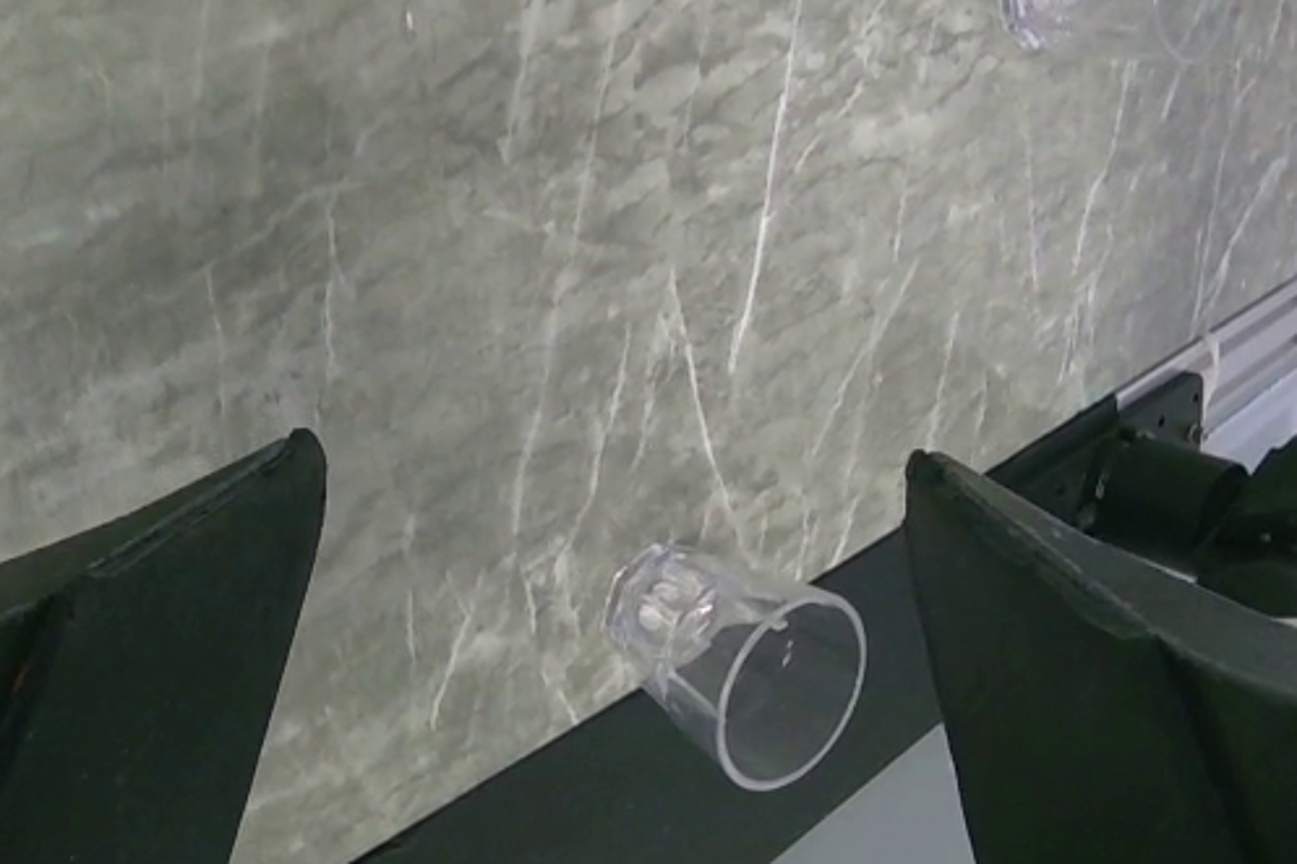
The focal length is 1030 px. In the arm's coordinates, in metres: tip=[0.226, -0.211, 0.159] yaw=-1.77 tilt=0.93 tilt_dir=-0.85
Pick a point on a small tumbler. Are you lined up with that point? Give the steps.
Small tumbler: at (726, 638)
Spot straight below the gripper: (263, 324)
Gap right in the picture ≈ 0.121 m
Gap up in the picture ≈ -0.104 m
Picture right, in the arm's axes = (cos(yaw), sin(yaw)) = (cos(-1.77), sin(-1.77)) = (-0.198, -0.980)
Picture up, in the arm's axes = (-sin(yaw), cos(yaw)) = (0.980, -0.198)
Move = gap right * picture right + gap up * picture up = 0.121 * (-0.198, -0.980) + (-0.104) * (0.980, -0.198) = (-0.126, -0.098) m
Target = tip + move = (0.226, -0.211) + (-0.126, -0.098) = (0.100, -0.309) m
Distance to move = sqrt((-0.126)^2 + (-0.098)^2) = 0.160 m
Lined up (within 0.02 m)? 0.160 >= 0.02, so no
